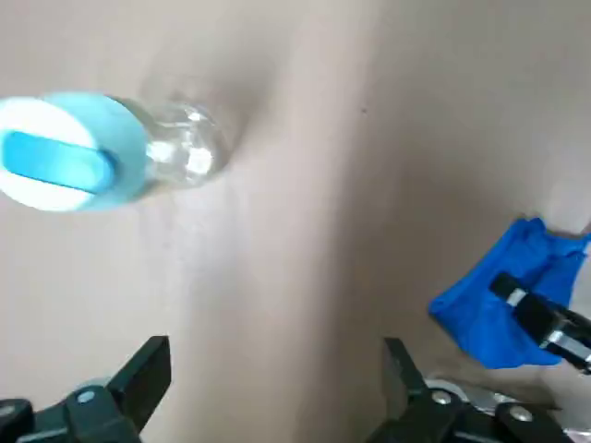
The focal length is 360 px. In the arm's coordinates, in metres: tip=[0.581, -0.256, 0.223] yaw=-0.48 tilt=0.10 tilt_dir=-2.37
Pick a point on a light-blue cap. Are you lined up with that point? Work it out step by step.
Light-blue cap: pixel (67, 151)
Spot straight below the gripper: (299, 226)
Offset right in the picture ≈ -0.101 m
Offset up in the picture ≈ 0.082 m
Picture right, in the arm's axes = (cos(yaw), sin(yaw)) = (cos(-0.48), sin(-0.48)) = (0.887, -0.462)
Picture up, in the arm's axes = (-sin(yaw), cos(yaw)) = (0.462, 0.887)
Move = offset right × picture right + offset up × picture up = -0.101 × (0.887, -0.462) + 0.082 × (0.462, 0.887) = (-0.052, 0.119) m
New position = tip + move = (0.581, -0.256) + (-0.052, 0.119) = (0.529, -0.137) m
Distance to move = √((-0.052)² + 0.119²) = 0.130 m
Lined up (within 0.02 m)? 0.130 ≥ 0.02, so no
